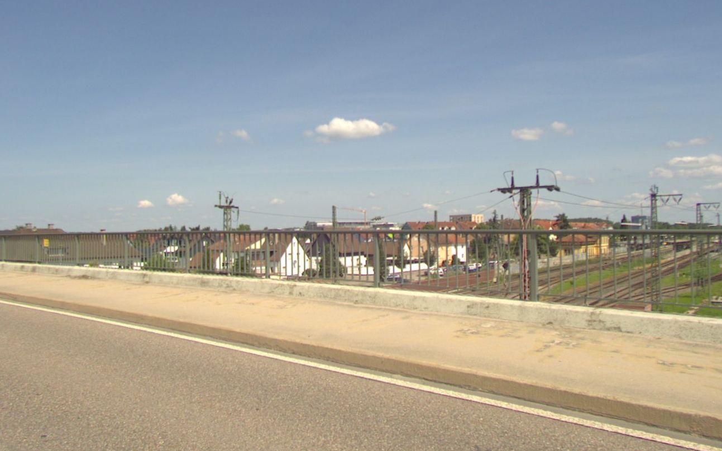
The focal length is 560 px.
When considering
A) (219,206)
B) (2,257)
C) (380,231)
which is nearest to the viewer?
(380,231)

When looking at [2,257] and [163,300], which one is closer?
[163,300]

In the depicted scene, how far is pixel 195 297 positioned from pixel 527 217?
18.9 m

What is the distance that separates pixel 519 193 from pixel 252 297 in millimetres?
18488

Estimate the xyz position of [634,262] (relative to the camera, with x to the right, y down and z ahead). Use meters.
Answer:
(3.12, 0.41, 6.64)

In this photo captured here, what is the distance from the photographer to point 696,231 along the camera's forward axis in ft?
20.4

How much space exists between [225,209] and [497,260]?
30.7 m

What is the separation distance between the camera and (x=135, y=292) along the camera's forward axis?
1089 cm

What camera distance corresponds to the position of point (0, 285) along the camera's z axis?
12989 mm

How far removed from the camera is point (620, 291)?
6716 mm

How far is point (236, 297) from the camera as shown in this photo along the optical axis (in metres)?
9.72

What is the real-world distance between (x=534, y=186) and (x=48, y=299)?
20576 millimetres

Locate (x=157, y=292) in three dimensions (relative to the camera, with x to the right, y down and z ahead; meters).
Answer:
(-4.03, 1.30, 10.78)

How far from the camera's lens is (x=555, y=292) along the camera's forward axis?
7.19 m

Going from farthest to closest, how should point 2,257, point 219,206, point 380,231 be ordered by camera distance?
point 219,206, point 2,257, point 380,231

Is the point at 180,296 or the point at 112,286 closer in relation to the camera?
the point at 180,296

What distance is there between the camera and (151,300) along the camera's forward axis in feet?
31.3

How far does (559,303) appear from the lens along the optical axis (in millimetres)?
7133

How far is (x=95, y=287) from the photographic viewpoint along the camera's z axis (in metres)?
12.2

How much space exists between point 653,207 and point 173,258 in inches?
2189

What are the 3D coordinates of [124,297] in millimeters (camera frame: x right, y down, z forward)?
(-4420, 1301, 10123)

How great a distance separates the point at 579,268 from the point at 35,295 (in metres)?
9.80
